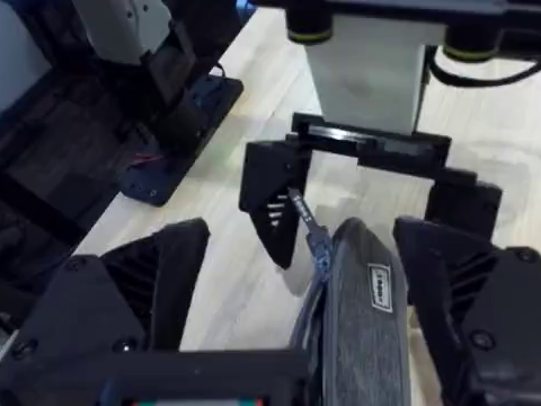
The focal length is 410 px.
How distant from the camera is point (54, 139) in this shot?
2.201 metres

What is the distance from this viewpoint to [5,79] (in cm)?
232.5

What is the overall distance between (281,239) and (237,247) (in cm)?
11.4

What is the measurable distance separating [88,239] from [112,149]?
165.4cm

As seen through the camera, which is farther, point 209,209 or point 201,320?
point 209,209

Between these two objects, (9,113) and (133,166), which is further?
(9,113)

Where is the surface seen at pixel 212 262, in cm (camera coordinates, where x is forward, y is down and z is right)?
(42.4, 6.0, -5.8)

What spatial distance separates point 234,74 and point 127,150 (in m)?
1.541

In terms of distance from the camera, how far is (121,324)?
11.8 cm

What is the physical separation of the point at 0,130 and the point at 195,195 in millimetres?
2370

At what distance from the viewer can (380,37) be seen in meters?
0.172

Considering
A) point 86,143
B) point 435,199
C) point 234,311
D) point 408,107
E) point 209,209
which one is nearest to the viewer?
point 408,107

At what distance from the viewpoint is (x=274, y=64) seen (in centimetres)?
56.3

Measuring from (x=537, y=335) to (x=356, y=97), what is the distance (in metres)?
0.149

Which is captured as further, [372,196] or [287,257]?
[372,196]

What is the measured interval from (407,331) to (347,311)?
0.096 m

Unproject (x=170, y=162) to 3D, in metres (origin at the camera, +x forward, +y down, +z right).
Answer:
(0.502, -0.048, -0.118)

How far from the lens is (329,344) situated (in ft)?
0.825

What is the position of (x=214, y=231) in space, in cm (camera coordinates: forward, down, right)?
(44.3, 3.0, -5.9)

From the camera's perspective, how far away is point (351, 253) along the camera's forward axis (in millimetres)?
294

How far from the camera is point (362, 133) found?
9.96 inches

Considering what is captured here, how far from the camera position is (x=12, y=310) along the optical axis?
0.411 m

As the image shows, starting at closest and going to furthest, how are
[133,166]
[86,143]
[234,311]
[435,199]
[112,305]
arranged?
[112,305]
[435,199]
[234,311]
[133,166]
[86,143]
